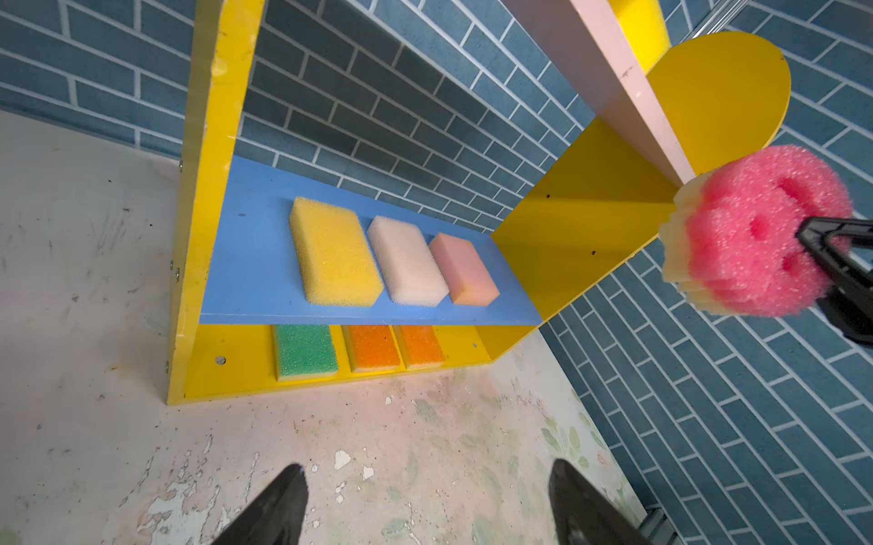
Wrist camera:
- Along the hand's own axes, what displacement gets it to the pink sponge at (741, 265)? Use a full sentence.
- From the current fingertip position, the pink sponge at (741, 265) is reached by moving 17.9 centimetres to the right, 2.6 centimetres up and 9.7 centimetres forward.
- what's the forward distance to the green sponge at (304, 343) from the fingertips along the approach axis
Use a full sentence.
- Projected onto the approach axis, the distance from the fingertips to the green sponge at (304, 343) comes to 25.6 centimetres.
- How far do I need to slide sideways to line up with the green sponge at (304, 343)? Use a full sentence.
- The left/right displacement of the green sponge at (304, 343) relative to the tool tip is 14.5 centimetres to the left.
- Measured only along the gripper's pointing direction, how far away from the fingertips is the blue board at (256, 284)? Use a full sentence.
- Along the gripper's pointing direction, the blue board lies ahead of the fingertips by 17.5 centimetres.
- Distance the end effector must still advance to draw even with the pale pink block at (462, 267)? Use a full sentence.
- The gripper's remaining advance to be level with the pale pink block at (462, 267) is 32.6 centimetres.
- how far is the blue board off the gripper centerline, left or right? Use a full sentence.
- Taken left-right from the claw, the blue board is located 13.9 centimetres to the left.
- left or right of the jaws: the pale pink block at (462, 267)
Use a full sentence.
- With respect to the fingers, the pale pink block at (462, 267) is located on the right.
